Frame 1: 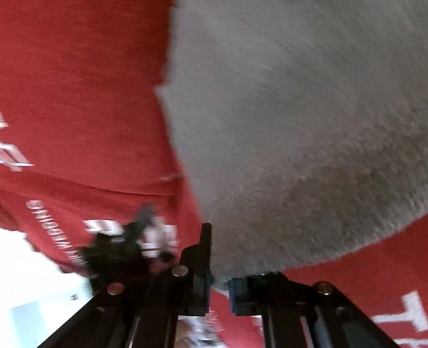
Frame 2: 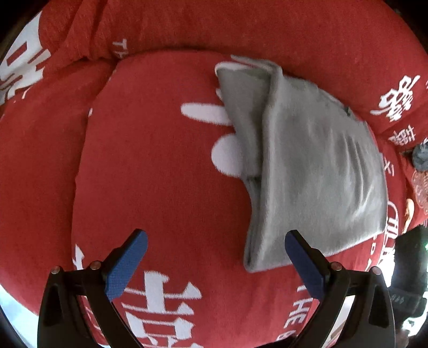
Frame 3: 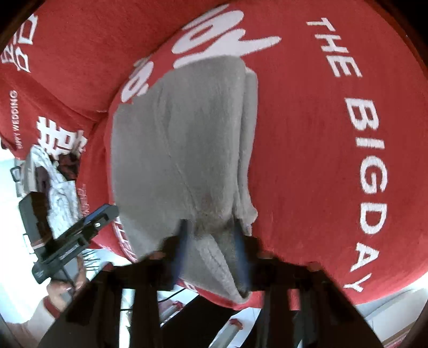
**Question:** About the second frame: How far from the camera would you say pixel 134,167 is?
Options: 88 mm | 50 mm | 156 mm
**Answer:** 156 mm

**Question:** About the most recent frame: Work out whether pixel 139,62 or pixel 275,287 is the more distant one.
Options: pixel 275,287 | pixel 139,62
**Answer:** pixel 139,62

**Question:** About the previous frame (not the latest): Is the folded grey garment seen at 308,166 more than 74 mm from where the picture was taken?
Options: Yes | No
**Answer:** Yes

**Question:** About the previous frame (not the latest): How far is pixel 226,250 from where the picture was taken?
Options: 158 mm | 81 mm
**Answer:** 158 mm

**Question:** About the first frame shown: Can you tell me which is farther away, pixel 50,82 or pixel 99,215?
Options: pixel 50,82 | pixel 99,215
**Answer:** pixel 99,215

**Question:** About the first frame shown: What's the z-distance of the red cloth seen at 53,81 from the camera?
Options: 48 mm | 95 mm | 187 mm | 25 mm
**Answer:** 187 mm

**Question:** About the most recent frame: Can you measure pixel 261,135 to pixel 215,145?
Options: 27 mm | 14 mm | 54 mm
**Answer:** 54 mm

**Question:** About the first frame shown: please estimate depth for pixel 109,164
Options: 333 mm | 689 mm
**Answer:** 333 mm

